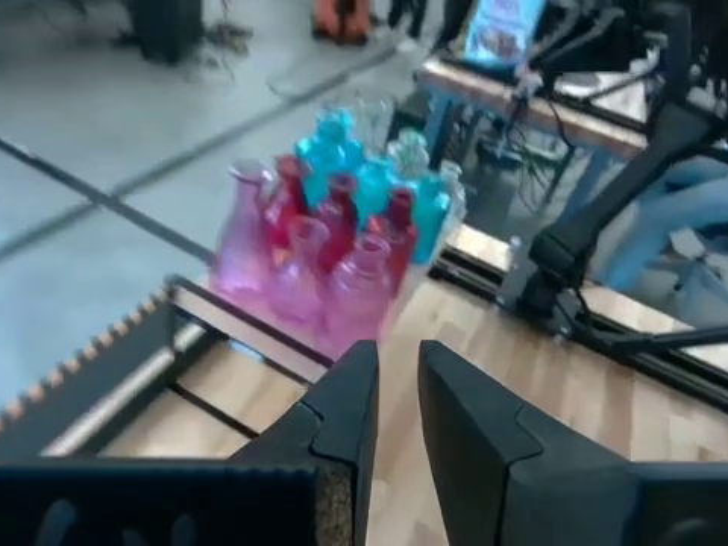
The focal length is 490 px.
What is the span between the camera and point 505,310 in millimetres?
817

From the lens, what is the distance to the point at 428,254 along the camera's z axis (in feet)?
2.036

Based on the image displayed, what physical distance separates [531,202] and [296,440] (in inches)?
116.05

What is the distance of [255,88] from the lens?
3385 mm

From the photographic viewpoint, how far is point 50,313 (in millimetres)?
1656

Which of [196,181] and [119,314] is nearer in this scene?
[119,314]

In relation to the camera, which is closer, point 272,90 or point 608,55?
point 608,55

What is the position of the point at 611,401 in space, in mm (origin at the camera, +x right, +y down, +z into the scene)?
(362, 187, 714)

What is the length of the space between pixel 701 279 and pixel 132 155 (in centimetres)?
306.0

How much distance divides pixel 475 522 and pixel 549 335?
0.777m

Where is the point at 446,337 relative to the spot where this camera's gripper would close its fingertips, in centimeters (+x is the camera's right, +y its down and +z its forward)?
(11.5, 7.7, 63.3)

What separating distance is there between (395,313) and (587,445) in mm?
488

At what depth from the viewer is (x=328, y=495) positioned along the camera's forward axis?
0.121ft

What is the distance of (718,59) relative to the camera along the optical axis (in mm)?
621

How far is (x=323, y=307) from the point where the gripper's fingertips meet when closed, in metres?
0.386

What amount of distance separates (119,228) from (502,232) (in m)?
1.807

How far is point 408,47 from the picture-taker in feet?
13.927

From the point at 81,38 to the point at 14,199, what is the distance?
76.67 inches

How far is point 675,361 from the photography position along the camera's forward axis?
2.566ft

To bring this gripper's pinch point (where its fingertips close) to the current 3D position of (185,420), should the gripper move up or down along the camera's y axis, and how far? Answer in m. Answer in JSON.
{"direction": "down", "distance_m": 0.149}

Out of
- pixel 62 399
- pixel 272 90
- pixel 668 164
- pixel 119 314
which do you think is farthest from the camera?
pixel 272 90

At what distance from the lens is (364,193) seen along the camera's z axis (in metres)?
0.586

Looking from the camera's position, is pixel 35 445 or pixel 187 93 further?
pixel 187 93

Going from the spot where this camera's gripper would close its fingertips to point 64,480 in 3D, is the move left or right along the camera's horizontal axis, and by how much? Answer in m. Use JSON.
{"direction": "left", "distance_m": 0.030}

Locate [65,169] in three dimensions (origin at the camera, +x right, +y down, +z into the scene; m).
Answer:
(-1.397, -0.487, 2.276)

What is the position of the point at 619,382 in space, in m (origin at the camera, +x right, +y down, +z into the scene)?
(0.388, 0.167, 0.744)

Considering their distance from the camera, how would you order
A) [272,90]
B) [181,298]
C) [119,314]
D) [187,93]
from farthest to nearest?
[272,90], [187,93], [119,314], [181,298]
